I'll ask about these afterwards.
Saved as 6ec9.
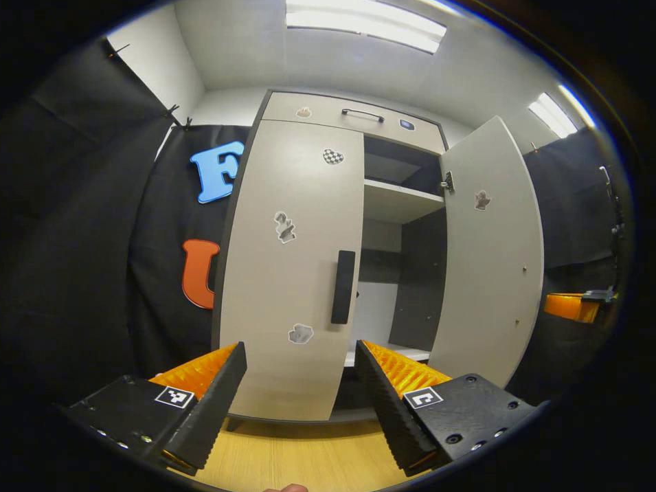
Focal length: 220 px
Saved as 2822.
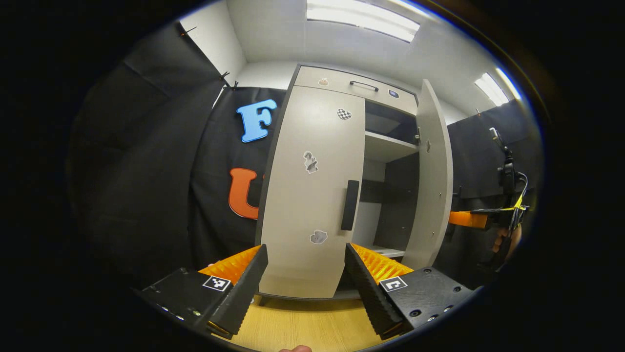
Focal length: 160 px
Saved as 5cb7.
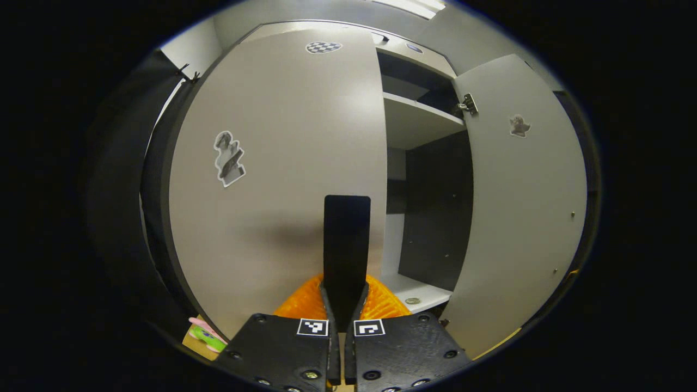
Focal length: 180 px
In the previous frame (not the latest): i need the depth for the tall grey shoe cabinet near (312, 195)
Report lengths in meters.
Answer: About 0.387 metres
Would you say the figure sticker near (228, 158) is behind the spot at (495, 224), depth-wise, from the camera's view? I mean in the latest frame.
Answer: Nope
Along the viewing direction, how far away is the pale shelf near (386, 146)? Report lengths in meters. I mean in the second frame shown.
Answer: About 0.504 metres
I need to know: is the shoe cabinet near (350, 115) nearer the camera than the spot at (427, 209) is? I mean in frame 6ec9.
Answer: Yep
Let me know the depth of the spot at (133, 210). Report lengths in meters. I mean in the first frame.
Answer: About 0.557 metres
